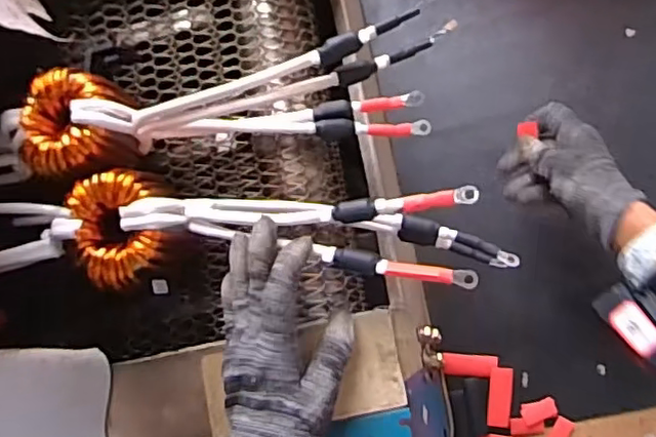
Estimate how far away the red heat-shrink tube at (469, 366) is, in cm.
65.3
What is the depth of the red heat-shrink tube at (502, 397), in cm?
64.6
